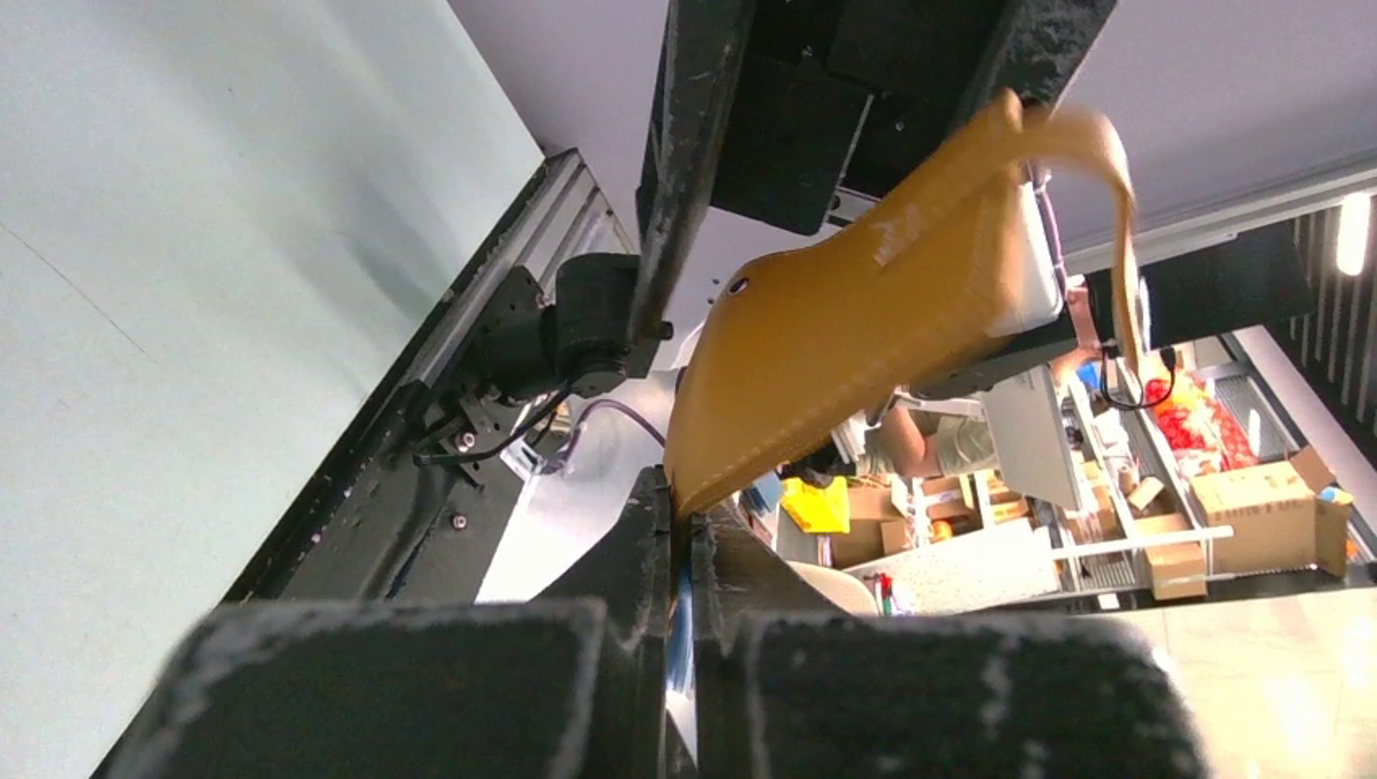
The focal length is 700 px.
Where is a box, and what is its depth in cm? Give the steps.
Pixel: (1254, 499)
Endpoints: (1249, 467), (1267, 569)
Apparent size = sqrt((1267 - 1249)**2 + (569 - 467)**2) = 104 px
True size ~ 54.4 cm
Distance from the camera = focal length * true size / apparent size = 700 * 54.4 / 104 = 366.2 cm
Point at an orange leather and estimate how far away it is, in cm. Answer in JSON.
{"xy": [848, 317], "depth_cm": 10.0}
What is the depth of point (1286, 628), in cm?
359.8
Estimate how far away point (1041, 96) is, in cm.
16.5
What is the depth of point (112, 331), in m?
0.315
